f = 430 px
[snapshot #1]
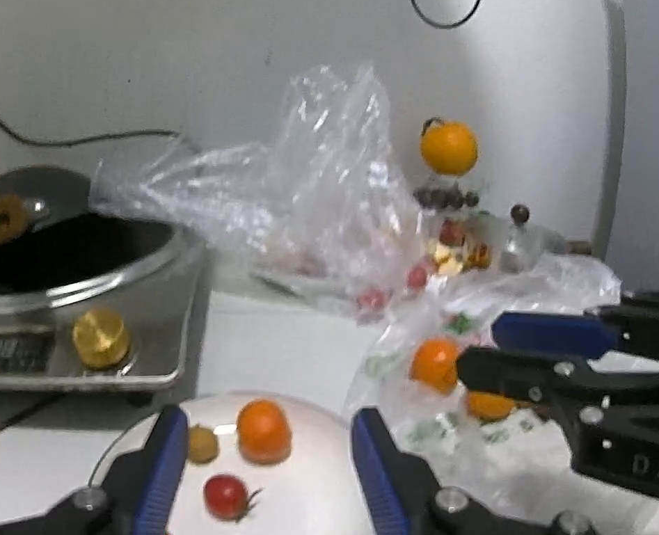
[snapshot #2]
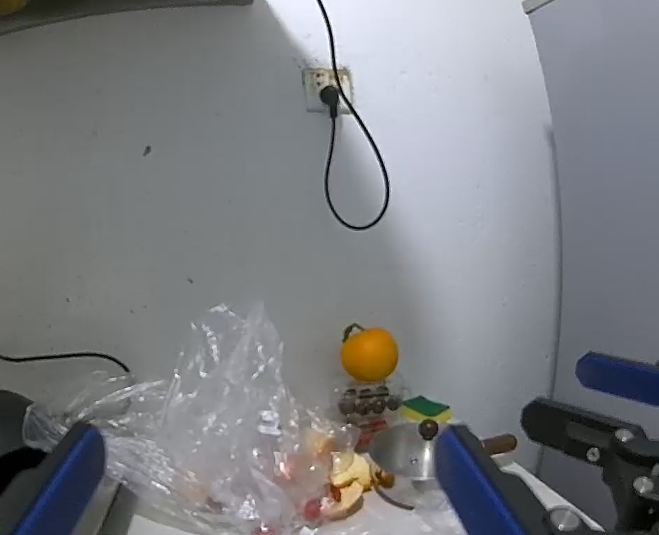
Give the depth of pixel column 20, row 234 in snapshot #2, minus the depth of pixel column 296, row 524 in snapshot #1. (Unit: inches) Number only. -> 15.4
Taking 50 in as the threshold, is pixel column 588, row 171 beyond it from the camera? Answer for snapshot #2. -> no
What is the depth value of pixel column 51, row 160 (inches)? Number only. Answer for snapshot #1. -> 23.2
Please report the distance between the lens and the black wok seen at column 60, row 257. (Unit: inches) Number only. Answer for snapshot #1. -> 13.8
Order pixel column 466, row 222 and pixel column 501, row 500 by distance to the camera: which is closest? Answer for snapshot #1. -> pixel column 501, row 500
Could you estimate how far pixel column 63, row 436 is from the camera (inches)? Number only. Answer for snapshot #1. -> 10.5
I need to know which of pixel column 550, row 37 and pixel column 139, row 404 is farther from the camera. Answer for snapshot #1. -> pixel column 550, row 37
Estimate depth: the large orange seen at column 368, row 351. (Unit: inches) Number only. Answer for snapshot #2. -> 26.4
